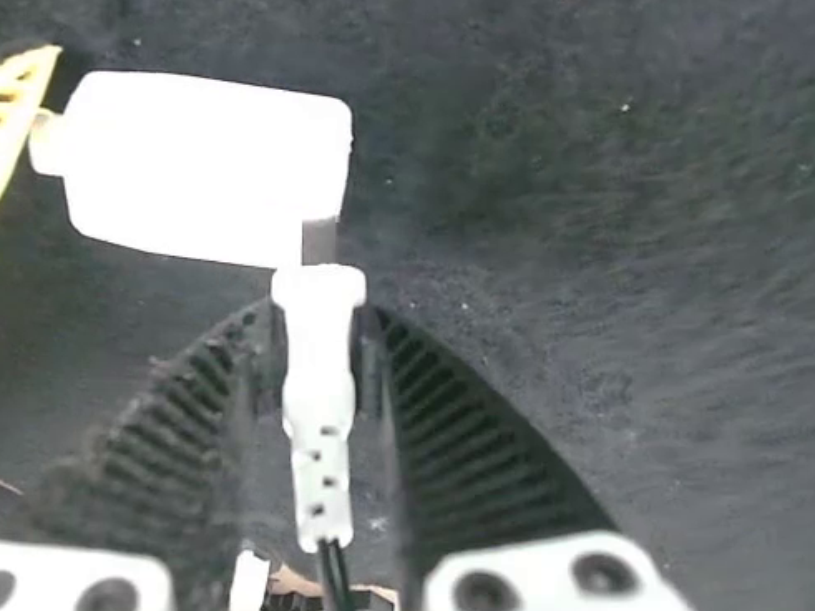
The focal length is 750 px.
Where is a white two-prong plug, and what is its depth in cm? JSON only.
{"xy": [321, 410], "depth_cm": 12.2}
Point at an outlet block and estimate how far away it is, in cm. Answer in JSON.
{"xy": [206, 166], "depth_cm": 12.9}
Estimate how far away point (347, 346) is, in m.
0.126
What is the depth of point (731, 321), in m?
0.165
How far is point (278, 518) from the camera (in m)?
0.233
